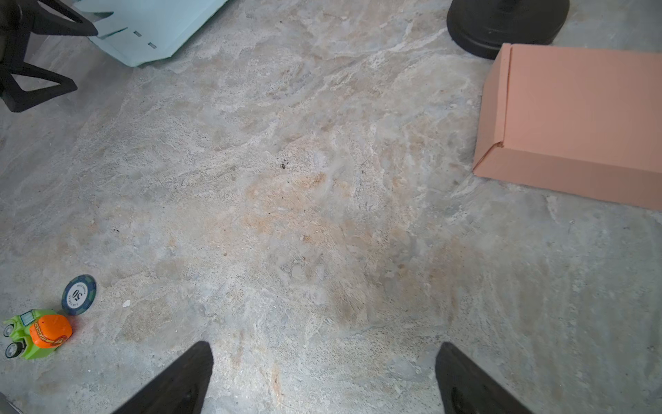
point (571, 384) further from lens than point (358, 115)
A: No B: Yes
A

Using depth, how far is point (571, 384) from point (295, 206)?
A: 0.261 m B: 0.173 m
A

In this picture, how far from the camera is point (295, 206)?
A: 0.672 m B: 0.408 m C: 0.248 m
C

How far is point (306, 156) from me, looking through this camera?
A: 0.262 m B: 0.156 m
A

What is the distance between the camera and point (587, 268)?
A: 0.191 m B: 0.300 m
A

